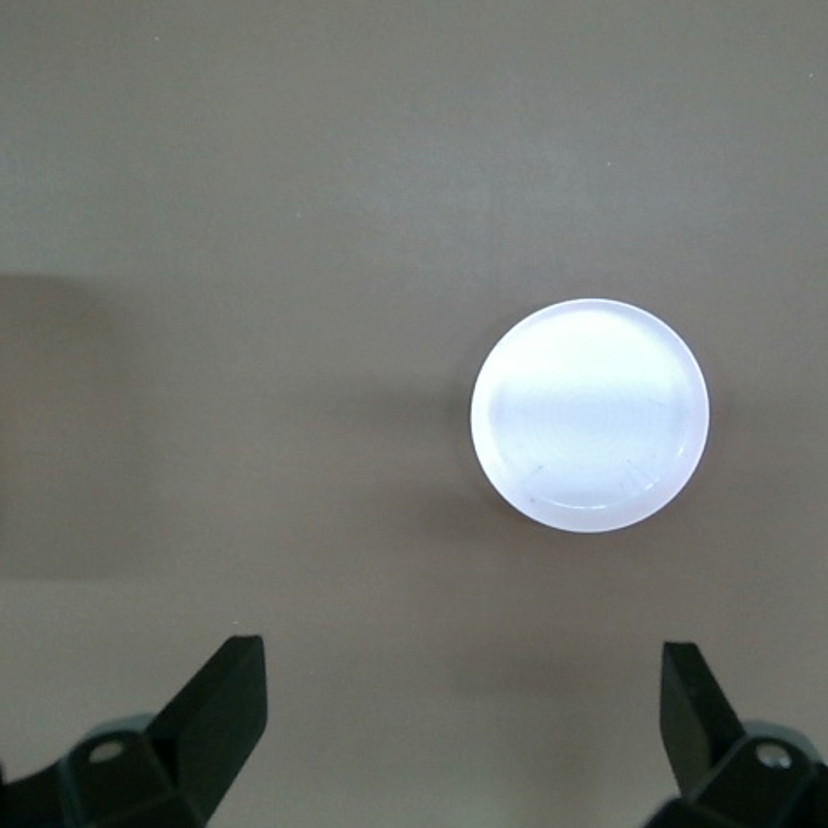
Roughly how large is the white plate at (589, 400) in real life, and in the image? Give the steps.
True size ≈ 18.5 cm
Opposite edges: (506, 499), (673, 332)
Size in pixels = √((673 − 506)² + (499 − 332)²) = 236 px
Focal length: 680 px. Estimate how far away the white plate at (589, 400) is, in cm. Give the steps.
Depth = focal length × true size / size in pixels = 680 × 18.5 / 236 = 53.3 cm
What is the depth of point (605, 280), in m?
0.521
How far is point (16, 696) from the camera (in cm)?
58.0
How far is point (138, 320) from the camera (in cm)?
53.1
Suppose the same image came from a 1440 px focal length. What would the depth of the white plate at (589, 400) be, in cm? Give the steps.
Depth = focal length × true size / size in pixels = 1440 × 18.5 / 236 = 112.9 cm
